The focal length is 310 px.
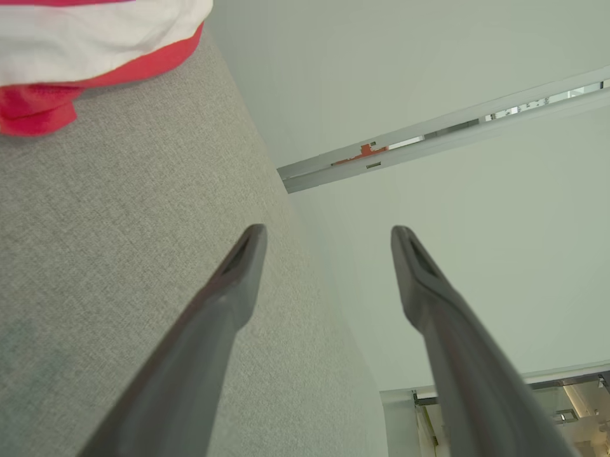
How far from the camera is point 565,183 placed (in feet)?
2.261

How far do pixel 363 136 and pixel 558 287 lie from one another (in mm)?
728

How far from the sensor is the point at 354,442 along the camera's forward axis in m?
0.461

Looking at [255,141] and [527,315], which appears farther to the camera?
[527,315]

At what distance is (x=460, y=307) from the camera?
7.2 cm

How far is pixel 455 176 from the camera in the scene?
719mm

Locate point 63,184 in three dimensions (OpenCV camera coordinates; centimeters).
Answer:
(-12.1, -2.2, 15.6)

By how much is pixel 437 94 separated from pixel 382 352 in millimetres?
873

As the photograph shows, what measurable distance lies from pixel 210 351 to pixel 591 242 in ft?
3.408

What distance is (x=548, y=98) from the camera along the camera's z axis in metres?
0.595

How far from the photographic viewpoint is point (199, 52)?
1.004 ft

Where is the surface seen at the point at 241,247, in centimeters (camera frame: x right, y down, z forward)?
(-1.9, 0.6, 9.6)

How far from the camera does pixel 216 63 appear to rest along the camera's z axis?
33.6cm

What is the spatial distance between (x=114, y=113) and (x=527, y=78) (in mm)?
728

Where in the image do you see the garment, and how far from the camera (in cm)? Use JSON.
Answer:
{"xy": [39, 38], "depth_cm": 12.8}

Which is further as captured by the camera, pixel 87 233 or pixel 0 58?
pixel 87 233

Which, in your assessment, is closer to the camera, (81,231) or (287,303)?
(81,231)

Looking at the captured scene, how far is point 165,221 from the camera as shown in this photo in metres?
0.213
